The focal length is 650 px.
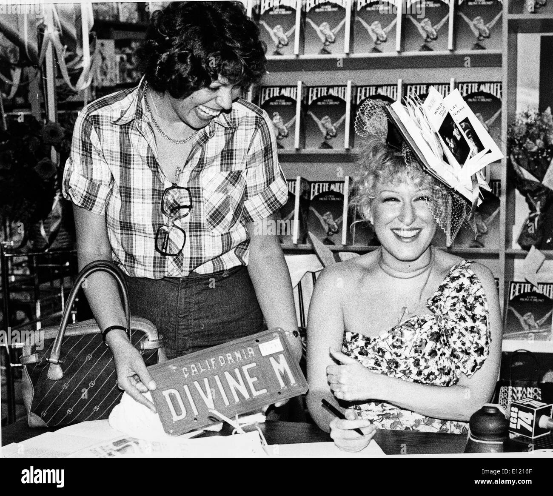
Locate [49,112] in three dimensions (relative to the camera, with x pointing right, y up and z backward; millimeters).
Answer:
(-1116, 666, -3180)

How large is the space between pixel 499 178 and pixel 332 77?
39.5 inches

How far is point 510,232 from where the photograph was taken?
10.6 ft

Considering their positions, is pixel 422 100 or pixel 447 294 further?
pixel 422 100

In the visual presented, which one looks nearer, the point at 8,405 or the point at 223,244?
the point at 223,244

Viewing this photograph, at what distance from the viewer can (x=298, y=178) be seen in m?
3.28

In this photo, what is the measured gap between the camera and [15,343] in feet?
10.6

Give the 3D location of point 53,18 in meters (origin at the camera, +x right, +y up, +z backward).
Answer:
(-1.00, 1.03, -2.90)

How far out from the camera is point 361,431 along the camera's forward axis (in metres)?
1.38

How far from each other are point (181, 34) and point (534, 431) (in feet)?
4.23

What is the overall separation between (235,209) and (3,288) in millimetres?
1460

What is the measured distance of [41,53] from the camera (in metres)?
2.95

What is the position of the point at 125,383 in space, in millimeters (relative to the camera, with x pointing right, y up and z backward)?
(-352, -315, -1504)

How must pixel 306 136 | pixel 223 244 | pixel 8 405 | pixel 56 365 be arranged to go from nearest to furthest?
pixel 56 365 < pixel 223 244 < pixel 8 405 < pixel 306 136

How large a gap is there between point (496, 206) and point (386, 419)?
181 centimetres

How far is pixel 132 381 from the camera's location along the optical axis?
1.51 meters

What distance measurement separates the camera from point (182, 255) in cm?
188

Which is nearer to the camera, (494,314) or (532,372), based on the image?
(494,314)

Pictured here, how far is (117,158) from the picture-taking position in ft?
6.08

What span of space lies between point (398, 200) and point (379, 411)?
0.57 metres

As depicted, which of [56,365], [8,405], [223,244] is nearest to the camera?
[56,365]

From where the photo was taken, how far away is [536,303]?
125 inches
